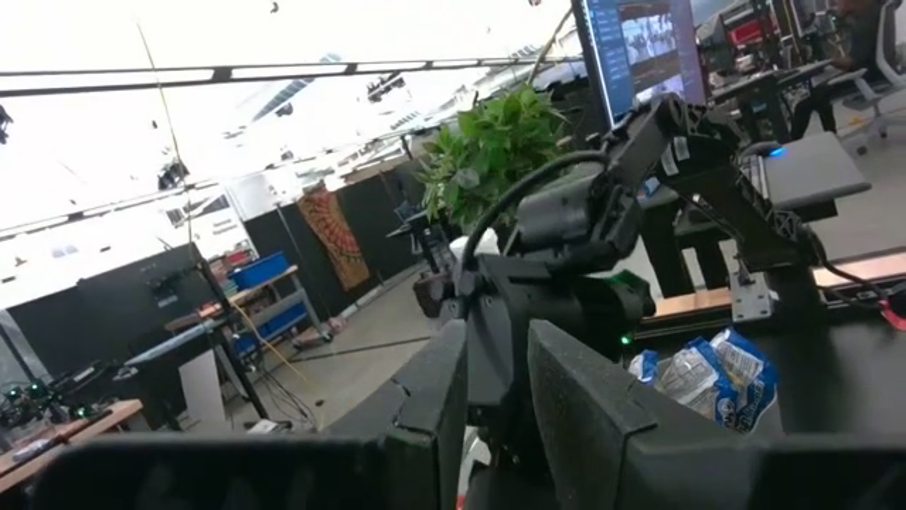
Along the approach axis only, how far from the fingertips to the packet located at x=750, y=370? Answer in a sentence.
Along the tool axis, the packet located at x=750, y=370 sits beyond the tool tip by 273 mm.

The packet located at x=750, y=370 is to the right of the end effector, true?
Yes.

